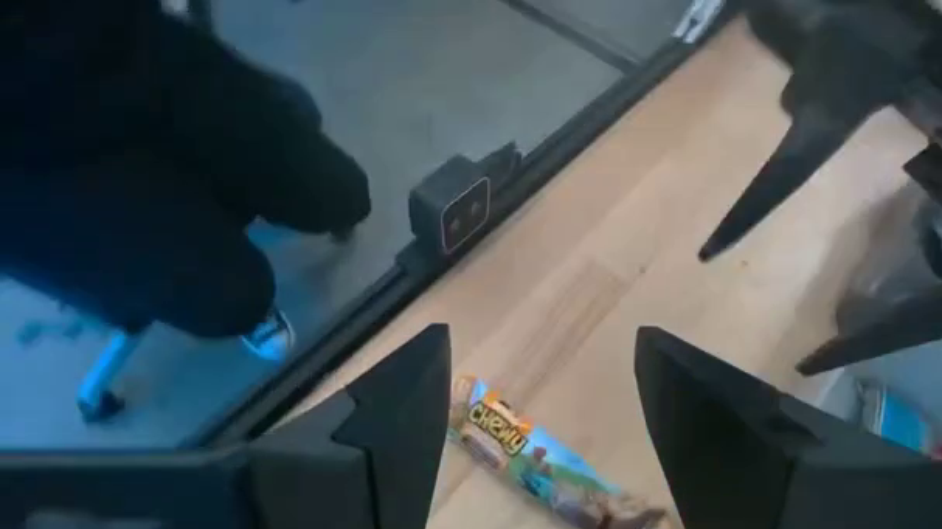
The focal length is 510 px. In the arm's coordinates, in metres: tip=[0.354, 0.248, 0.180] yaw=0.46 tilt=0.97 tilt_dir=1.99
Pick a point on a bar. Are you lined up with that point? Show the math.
Bar: at (554, 478)
Spot straight below the gripper: (493, 515)
Offset right in the picture ≈ 0.029 m
Offset up in the picture ≈ 0.013 m
Picture right, in the arm's axes = (cos(yaw), sin(yaw)) = (cos(0.46), sin(0.46)) = (0.896, 0.444)
Picture up, in the arm's axes = (-sin(yaw), cos(yaw)) = (-0.444, 0.896)
Move = offset right × picture right + offset up × picture up = 0.029 × (0.896, 0.444) + 0.013 × (-0.444, 0.896) = (0.020, 0.025) m
New position = tip + move = (0.354, 0.248) + (0.020, 0.025) = (0.374, 0.273) m
Distance to move = √(0.020² + 0.025²) = 0.032 m
Lined up (within 0.02 m)? 0.032 ≥ 0.02, so no
